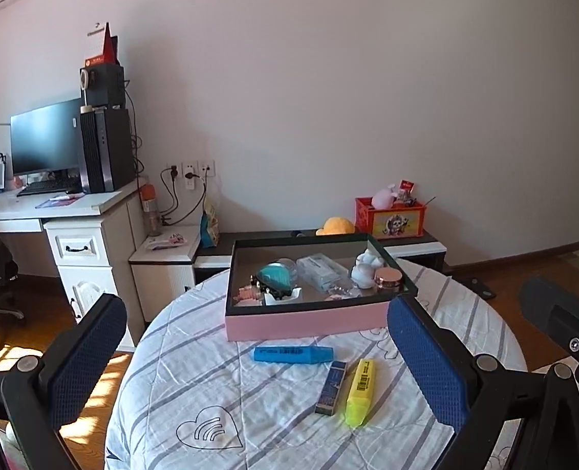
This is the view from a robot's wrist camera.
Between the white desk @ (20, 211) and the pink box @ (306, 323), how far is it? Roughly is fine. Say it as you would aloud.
One hundred thirty-four centimetres.
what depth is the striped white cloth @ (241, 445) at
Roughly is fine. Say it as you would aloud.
Twenty-seven centimetres.
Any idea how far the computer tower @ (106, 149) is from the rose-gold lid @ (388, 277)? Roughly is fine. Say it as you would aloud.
One hundred twenty-two centimetres.
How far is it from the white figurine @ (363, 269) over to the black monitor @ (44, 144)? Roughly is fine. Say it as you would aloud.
One hundred sixty-seven centimetres.
